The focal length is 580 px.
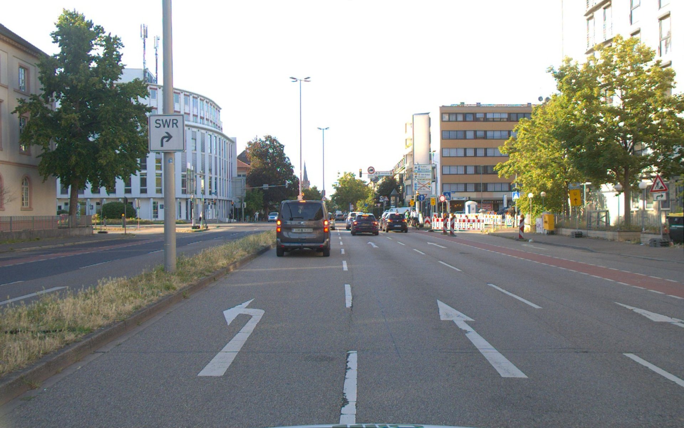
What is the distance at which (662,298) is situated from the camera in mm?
10479

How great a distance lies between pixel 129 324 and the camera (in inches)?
291

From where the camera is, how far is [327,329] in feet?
25.3

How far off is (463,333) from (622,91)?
26.8 m

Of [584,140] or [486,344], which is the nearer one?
[486,344]

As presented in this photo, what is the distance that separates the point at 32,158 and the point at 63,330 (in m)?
40.9

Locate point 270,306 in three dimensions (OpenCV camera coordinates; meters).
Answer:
(-1.30, 1.54, 9.68)

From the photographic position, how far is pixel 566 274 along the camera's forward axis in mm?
15102

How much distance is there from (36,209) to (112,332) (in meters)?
40.6

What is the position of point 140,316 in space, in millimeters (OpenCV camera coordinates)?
(-2848, 1390, 7893)

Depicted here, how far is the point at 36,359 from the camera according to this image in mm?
5447

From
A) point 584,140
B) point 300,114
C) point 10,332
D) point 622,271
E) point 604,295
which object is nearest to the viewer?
point 10,332

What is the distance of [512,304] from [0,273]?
14110 mm

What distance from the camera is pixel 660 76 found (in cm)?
2754

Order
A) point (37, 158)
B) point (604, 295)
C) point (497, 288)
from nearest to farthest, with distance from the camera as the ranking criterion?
point (604, 295) → point (497, 288) → point (37, 158)

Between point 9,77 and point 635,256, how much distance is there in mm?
39443

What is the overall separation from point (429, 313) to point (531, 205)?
3833cm

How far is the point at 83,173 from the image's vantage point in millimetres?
44308

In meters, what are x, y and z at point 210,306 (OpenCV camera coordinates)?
(-2.30, 1.53, 9.64)

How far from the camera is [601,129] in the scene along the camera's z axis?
28.6m

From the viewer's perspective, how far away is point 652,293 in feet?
36.6

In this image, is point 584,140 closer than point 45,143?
Yes
